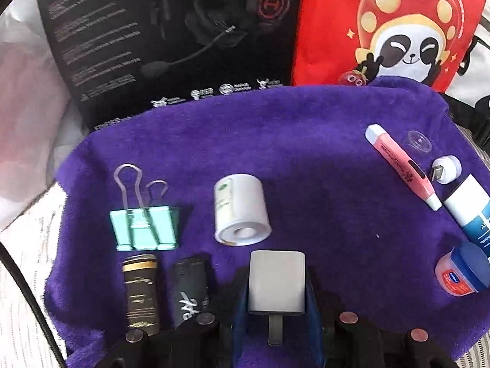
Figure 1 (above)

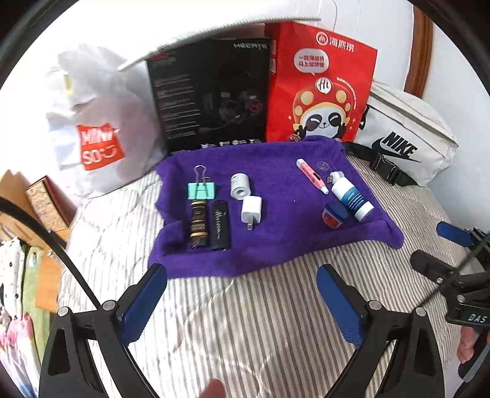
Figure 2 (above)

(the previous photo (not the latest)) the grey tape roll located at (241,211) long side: 1.6 inches
